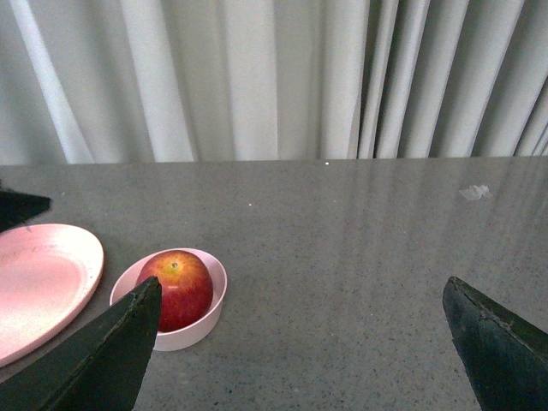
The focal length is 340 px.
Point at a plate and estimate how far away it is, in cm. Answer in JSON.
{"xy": [50, 261], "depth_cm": 44.8}
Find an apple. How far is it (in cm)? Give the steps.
Location: (183, 276)
Opposite edges: (160, 254), (194, 321)
Size in pixels = √((194 − 160)² + (321 − 254)²) = 75 px
Actual size ≈ 7.7 cm
Distance = focal length × actual size ÷ size in pixels = 340 × 7.7 ÷ 75 = 34.9 cm
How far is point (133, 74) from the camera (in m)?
0.64
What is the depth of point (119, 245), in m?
0.48
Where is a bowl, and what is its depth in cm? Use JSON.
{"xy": [185, 337], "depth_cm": 33.2}
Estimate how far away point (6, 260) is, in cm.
44.9
